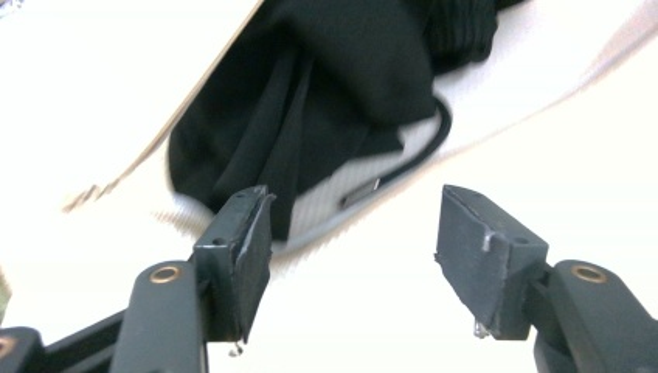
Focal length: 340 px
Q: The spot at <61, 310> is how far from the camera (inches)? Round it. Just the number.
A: 6
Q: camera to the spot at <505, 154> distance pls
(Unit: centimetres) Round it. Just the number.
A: 17
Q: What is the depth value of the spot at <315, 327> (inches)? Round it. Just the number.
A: 5
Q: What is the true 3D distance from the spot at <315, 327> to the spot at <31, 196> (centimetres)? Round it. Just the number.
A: 19
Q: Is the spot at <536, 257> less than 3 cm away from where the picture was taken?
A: No.
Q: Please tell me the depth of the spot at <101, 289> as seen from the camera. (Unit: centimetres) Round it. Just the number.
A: 16
